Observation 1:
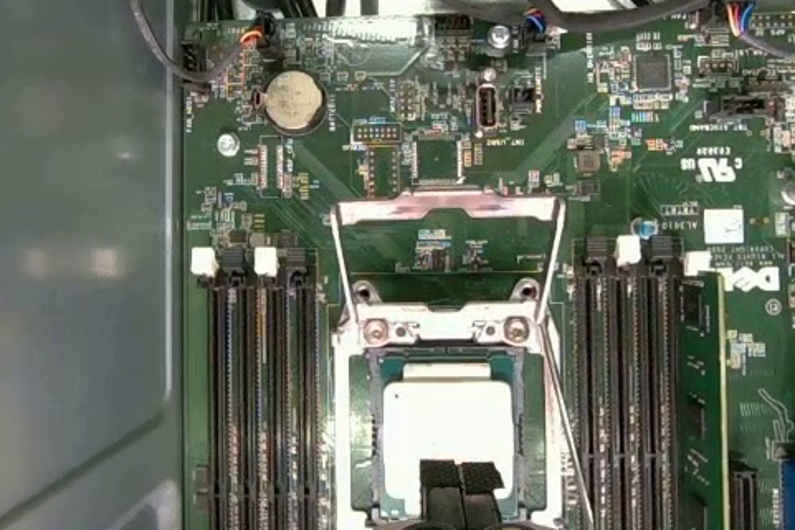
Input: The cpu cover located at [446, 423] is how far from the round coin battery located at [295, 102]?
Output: 11.8 cm.
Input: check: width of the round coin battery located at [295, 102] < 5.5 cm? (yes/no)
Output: Yes.
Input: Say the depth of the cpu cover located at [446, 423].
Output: 21.2 cm.
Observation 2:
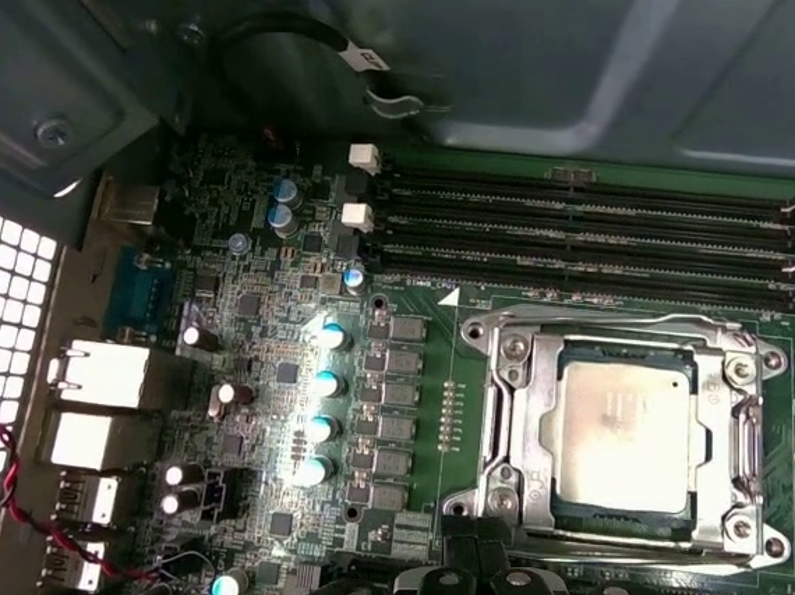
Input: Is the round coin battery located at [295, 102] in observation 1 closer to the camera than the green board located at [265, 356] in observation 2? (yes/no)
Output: No.
